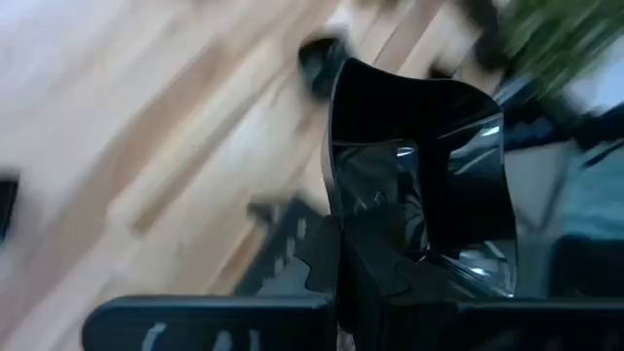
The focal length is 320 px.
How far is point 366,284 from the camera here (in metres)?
0.072

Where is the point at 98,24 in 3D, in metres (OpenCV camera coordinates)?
(-0.225, -0.160, 0.326)

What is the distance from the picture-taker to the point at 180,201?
34.5cm

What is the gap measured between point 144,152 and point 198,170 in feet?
0.187

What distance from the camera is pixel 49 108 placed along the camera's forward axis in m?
0.302

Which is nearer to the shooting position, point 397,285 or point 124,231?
point 397,285

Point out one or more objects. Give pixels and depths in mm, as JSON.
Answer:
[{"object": "glossy black square plate", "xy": [419, 175], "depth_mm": 173}]

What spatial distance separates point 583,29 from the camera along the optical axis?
0.410 metres

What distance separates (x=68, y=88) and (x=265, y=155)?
0.210 m

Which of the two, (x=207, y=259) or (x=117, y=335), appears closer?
(x=117, y=335)

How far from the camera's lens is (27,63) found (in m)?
0.298

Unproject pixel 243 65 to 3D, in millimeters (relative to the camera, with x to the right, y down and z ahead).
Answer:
(-88, -139, 389)

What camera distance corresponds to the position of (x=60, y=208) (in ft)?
0.980

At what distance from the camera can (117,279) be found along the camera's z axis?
313mm

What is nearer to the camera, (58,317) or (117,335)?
(117,335)

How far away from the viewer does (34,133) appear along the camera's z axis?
29.6 cm

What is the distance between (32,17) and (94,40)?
5.1 centimetres

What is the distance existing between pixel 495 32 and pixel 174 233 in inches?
23.42
